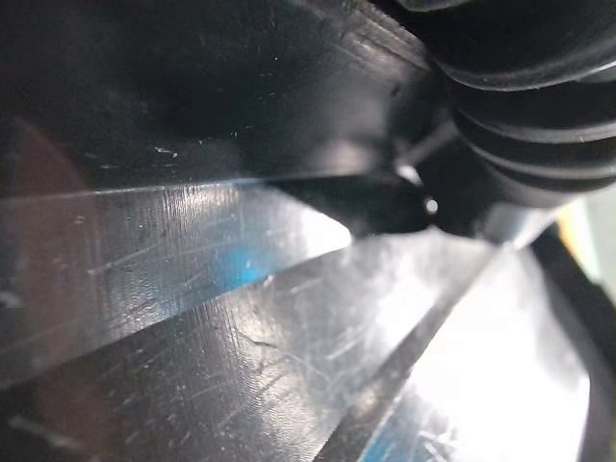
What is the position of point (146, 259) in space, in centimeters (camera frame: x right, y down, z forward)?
(-3.8, 0.5, 6.5)

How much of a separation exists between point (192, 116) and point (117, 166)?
0.78 inches

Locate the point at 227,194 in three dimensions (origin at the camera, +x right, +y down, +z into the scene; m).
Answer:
(-0.024, -0.012, 0.080)

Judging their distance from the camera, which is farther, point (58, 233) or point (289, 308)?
point (289, 308)

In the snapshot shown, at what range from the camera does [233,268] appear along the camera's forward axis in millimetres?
77

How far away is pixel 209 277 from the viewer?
7.3 cm

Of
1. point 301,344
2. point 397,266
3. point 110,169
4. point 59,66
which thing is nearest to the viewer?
point 59,66

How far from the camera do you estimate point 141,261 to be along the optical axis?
2.54 inches

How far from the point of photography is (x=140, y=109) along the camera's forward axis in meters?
0.05

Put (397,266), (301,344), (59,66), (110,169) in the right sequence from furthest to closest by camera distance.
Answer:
(397,266) > (301,344) > (110,169) > (59,66)

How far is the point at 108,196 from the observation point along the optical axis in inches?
2.48

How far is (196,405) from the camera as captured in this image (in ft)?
0.21

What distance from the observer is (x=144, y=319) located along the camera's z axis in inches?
2.47

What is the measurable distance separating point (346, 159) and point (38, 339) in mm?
86

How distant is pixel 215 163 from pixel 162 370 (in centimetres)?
4.8

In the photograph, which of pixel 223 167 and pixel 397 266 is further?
pixel 397 266

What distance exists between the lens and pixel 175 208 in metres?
0.07

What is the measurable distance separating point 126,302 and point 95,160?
0.03 meters

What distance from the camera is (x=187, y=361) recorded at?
65 mm

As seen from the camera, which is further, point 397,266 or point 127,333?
point 397,266

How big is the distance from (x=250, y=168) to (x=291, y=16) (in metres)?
0.04

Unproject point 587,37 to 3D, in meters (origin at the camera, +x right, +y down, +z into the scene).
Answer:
(0.038, -0.028, 0.040)
